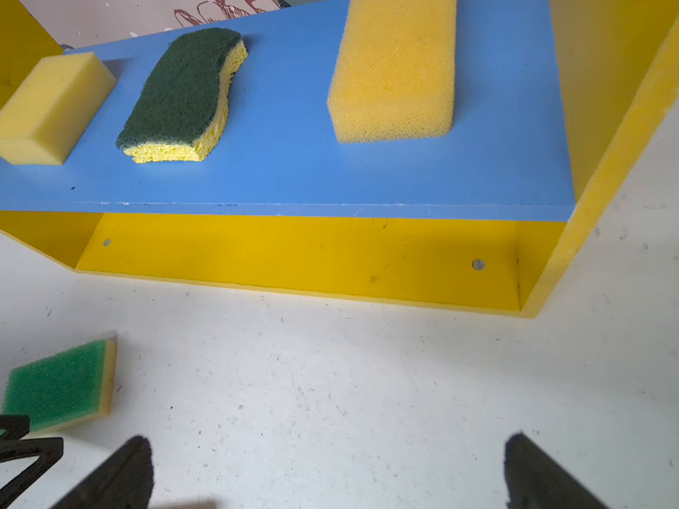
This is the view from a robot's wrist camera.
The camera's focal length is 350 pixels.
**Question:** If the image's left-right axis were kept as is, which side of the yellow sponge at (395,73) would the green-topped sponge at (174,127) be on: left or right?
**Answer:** left

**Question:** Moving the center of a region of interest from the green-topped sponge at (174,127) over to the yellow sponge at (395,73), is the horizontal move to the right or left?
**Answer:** right

